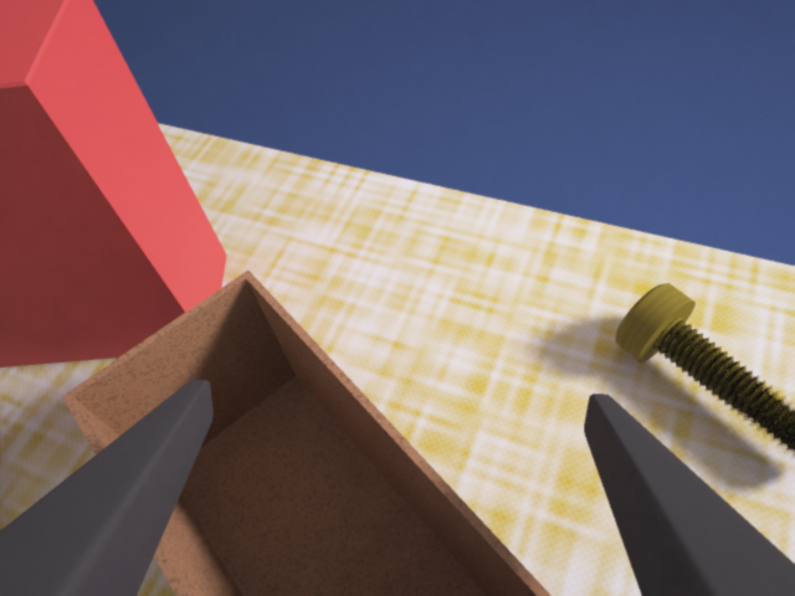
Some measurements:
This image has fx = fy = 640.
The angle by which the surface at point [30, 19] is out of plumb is 90°.
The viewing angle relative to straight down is 35°.
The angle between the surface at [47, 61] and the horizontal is 89°.
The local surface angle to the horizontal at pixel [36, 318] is 90°.
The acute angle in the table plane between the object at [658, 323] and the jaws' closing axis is 51°.
